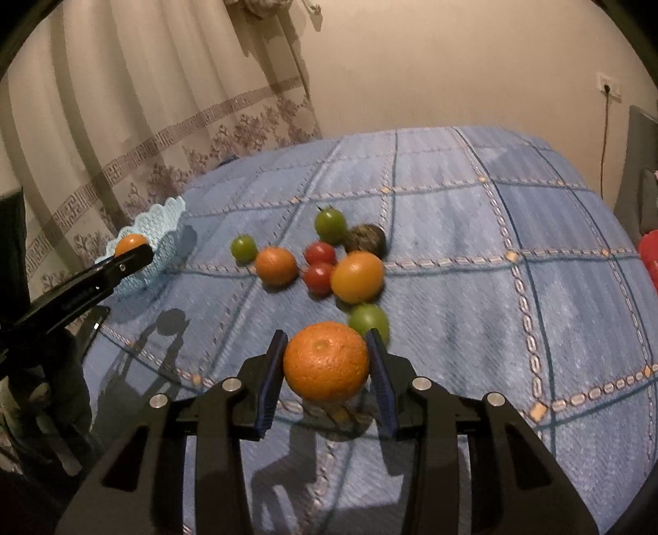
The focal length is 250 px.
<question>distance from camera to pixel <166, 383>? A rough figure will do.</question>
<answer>About 19cm.</answer>
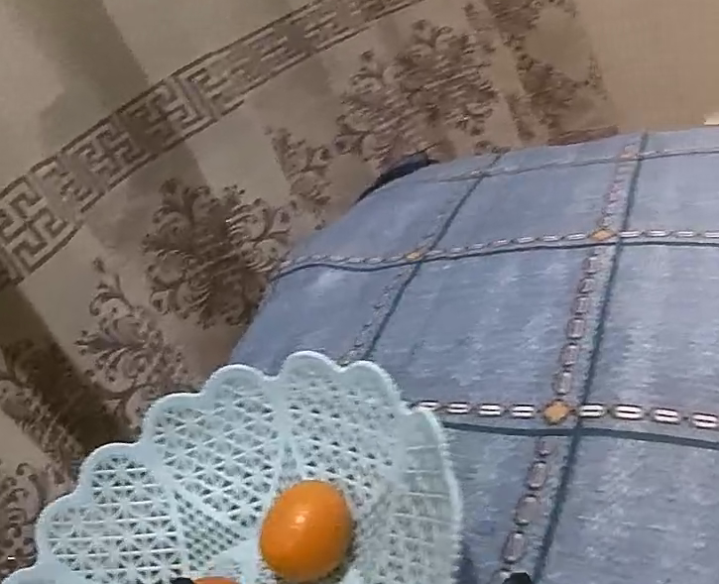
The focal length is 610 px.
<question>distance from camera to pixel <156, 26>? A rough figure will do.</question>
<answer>About 41cm.</answer>
